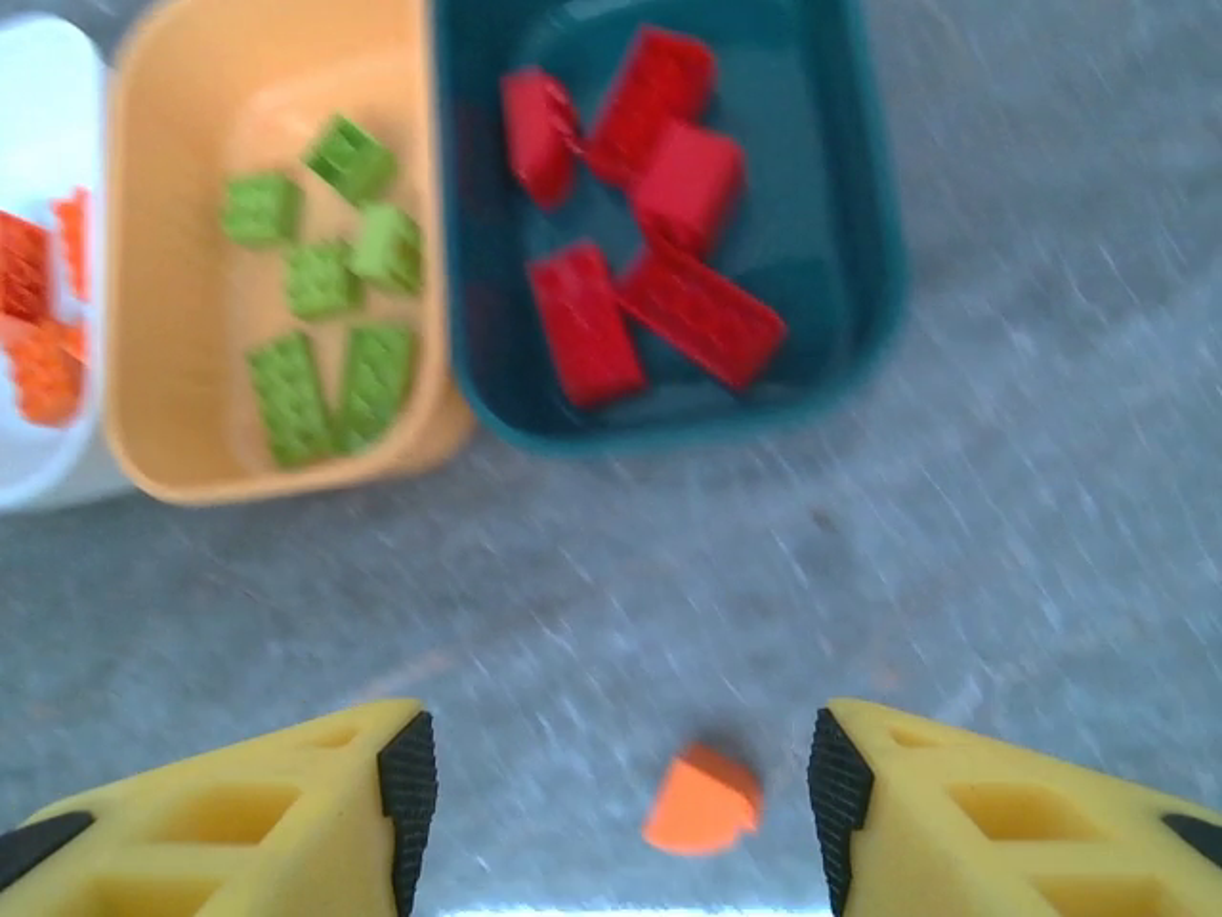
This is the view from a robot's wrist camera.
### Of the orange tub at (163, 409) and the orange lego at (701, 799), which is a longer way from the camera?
the orange tub

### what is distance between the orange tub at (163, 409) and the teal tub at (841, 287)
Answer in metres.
0.305 m

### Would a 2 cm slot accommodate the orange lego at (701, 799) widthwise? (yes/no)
no

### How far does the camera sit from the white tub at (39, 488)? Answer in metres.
0.323 m

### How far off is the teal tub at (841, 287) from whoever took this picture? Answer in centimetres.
30.7 cm

